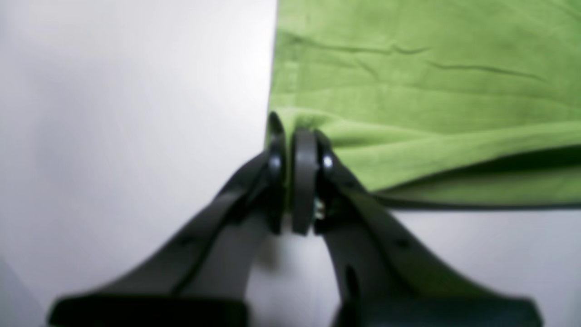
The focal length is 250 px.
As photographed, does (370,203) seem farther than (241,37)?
No

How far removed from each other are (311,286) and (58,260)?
0.605ft

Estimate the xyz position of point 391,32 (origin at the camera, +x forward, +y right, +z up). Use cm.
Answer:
(17.8, 6.9, 9.7)

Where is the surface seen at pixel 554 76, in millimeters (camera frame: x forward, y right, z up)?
(190, 204, 71)

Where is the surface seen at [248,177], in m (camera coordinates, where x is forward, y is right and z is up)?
(0.090, -0.017, -0.004)

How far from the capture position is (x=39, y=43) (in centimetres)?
17.4

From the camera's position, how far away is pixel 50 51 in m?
0.174

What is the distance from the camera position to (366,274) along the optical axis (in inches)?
2.66

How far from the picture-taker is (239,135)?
18.1cm

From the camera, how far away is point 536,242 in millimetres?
193

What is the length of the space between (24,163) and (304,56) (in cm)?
21.5

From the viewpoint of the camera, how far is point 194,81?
0.588 ft

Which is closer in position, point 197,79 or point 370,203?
point 370,203

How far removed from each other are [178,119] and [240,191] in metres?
0.125

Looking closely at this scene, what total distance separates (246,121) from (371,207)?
12.9cm

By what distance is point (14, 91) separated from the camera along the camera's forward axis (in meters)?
0.173

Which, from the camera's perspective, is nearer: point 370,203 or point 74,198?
point 370,203

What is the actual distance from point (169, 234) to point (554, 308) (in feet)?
1.017

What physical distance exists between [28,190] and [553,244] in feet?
1.323

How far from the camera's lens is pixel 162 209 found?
17.9 centimetres

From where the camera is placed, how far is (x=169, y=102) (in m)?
0.178
